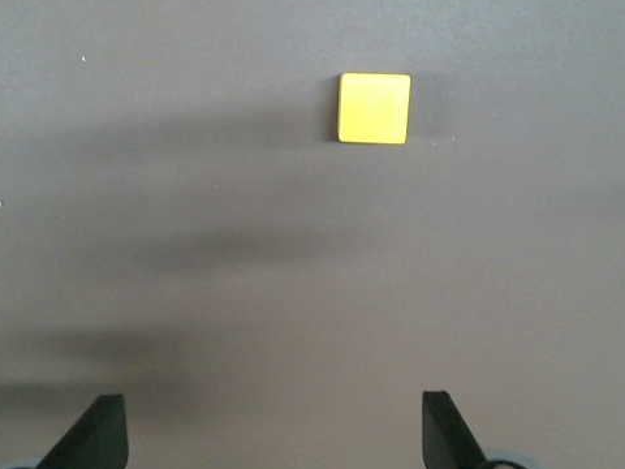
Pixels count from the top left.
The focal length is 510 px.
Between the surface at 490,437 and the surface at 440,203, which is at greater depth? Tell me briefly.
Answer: The surface at 490,437 is further.
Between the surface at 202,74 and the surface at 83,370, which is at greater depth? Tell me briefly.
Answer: The surface at 83,370 is further.
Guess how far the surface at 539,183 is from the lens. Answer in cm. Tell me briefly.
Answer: Depth: 43.3 centimetres.
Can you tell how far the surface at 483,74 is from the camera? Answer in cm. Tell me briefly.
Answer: About 40.6 centimetres.
